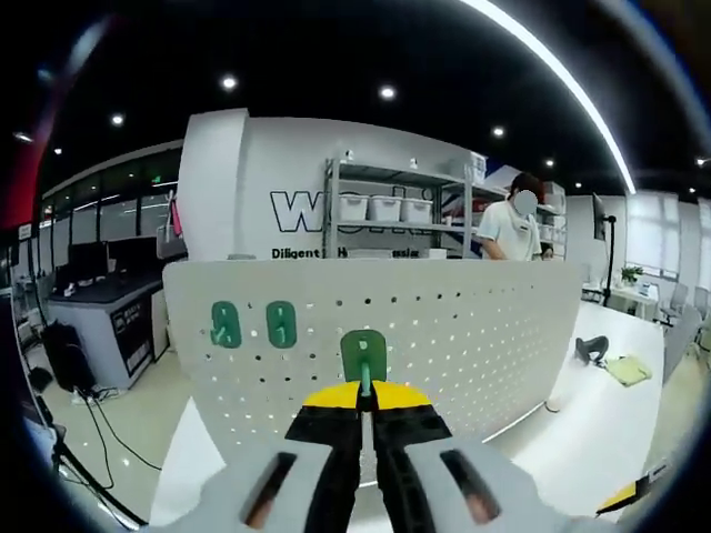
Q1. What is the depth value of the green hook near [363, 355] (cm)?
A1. 12

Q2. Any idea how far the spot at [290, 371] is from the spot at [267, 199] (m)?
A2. 2.50

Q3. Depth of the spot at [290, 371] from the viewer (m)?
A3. 0.20

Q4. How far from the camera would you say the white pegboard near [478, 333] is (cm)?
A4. 26

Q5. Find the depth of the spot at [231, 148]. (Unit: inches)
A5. 75

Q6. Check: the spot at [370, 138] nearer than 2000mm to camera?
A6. no

